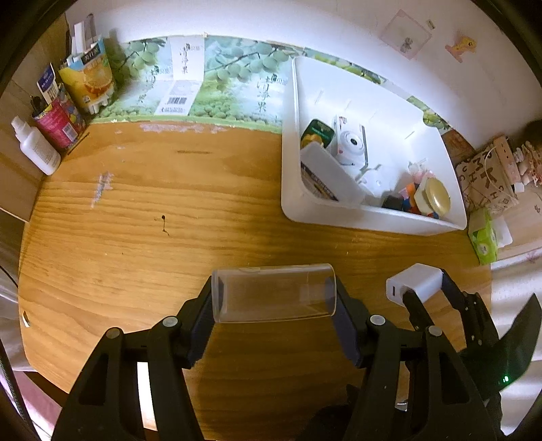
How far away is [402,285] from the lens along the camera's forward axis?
6.84 inches

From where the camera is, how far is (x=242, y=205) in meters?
0.24

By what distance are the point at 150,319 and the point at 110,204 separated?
149mm

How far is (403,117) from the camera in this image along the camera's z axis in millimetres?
311

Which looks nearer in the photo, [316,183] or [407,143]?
[316,183]

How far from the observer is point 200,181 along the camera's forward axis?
0.784ft

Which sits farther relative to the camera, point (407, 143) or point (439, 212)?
point (407, 143)

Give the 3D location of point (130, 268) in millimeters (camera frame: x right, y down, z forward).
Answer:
(-160, 47, 194)

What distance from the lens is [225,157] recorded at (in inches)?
10.04

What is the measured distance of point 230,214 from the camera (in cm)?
23.7

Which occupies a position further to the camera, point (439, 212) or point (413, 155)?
point (413, 155)

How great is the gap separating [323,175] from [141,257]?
0.22 metres

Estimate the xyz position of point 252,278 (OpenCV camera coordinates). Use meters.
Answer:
(-0.010, 0.025, 0.100)

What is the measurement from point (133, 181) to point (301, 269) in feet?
0.78

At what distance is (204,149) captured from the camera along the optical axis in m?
0.25

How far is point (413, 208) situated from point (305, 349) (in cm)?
24.6

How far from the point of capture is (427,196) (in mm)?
208
